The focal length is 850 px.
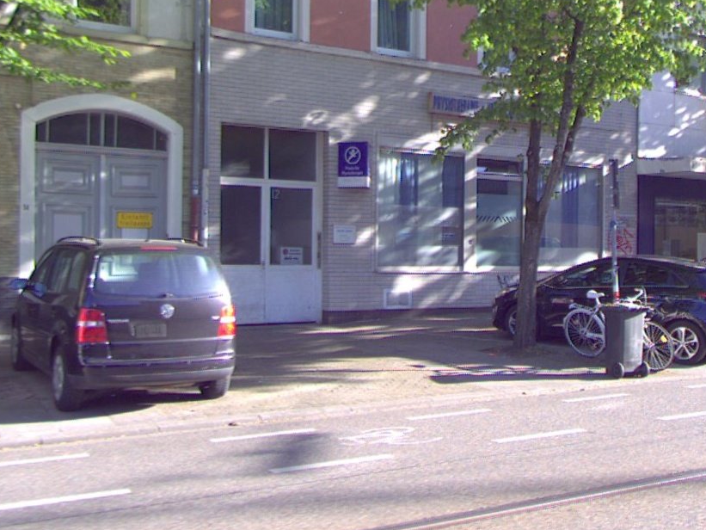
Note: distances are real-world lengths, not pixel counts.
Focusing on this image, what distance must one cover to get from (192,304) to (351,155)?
8034 mm

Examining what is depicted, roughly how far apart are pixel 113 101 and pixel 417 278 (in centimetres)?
663

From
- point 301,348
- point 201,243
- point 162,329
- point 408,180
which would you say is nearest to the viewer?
point 162,329

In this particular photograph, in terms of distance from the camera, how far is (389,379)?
10.3m

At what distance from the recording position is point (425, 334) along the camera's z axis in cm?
1419

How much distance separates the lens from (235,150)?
20.5 meters

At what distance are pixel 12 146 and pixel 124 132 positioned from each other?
5.98 feet

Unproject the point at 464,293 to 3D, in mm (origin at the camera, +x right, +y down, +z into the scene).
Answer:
(2351, 582, 17629)

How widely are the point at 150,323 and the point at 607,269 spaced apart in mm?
6326

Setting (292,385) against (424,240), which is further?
(424,240)

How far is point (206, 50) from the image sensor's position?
14948 millimetres

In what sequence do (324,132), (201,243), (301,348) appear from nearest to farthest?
(301,348) → (201,243) → (324,132)

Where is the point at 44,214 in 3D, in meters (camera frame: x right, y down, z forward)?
(-4.99, -0.79, 13.94)

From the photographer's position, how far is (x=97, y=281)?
810cm

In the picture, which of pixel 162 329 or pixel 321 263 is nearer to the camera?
pixel 162 329

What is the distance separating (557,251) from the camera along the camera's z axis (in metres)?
19.0

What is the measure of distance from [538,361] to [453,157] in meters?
7.04

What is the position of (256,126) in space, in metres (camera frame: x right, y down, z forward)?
(-1.90, -2.63, 16.84)

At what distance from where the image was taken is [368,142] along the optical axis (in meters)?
16.6

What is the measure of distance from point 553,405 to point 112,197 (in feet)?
28.7

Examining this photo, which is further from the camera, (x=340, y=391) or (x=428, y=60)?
(x=428, y=60)

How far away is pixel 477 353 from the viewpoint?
477 inches

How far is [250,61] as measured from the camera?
15.3m
